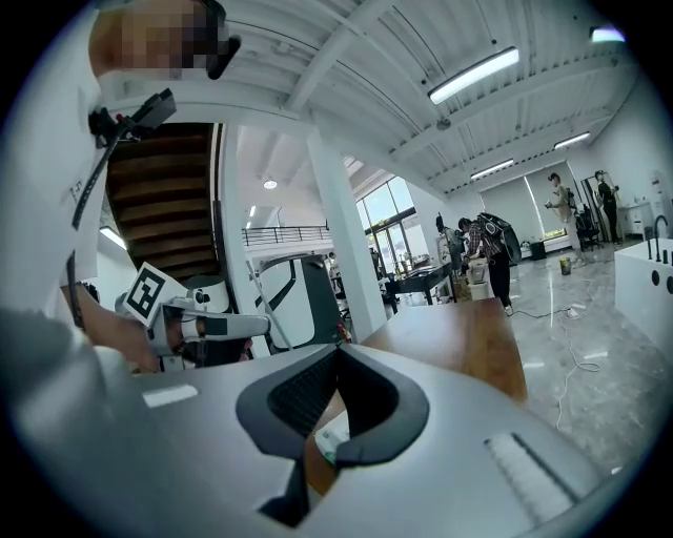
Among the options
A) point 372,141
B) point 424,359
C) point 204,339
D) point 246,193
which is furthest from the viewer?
point 246,193

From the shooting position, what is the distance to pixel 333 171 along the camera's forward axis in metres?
1.345

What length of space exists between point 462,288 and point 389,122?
3.168 metres

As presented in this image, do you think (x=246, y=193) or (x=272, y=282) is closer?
(x=272, y=282)

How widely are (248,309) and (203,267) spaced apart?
6.437 feet

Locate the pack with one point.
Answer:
(332, 438)

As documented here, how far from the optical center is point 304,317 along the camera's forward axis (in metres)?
1.389

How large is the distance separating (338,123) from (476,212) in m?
4.763

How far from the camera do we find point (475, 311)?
1.959ft

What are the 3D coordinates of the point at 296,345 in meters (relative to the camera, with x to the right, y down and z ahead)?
(-0.372, 0.686, 1.293)

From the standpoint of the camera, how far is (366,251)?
1.372 meters

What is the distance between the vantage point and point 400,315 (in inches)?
35.54

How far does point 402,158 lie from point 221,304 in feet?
10.854

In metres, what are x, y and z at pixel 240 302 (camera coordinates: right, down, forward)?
(-0.633, 0.225, 0.922)

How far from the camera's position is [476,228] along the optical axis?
5.496 feet

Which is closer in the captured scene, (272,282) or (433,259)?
(272,282)

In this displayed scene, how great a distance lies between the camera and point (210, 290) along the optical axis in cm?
132.9

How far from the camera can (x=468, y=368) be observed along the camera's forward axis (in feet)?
1.027
